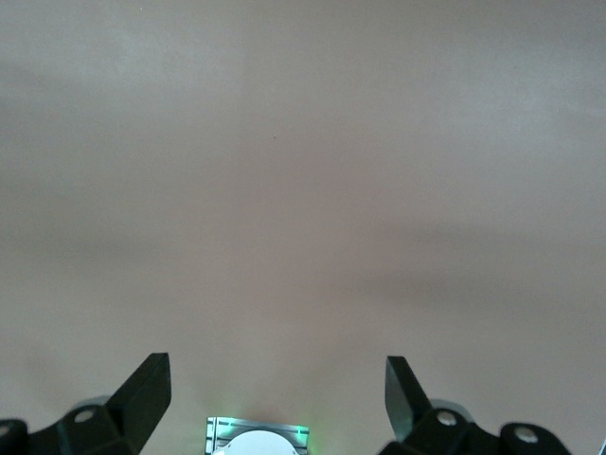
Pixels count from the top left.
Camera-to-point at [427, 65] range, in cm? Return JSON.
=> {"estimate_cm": 52.1}
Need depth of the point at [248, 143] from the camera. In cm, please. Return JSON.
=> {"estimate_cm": 55.2}
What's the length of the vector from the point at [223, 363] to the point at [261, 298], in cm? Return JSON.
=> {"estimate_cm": 15.0}
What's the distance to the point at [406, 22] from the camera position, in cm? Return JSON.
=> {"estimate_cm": 50.5}
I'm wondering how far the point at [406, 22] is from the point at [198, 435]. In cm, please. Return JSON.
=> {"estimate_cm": 79.7}
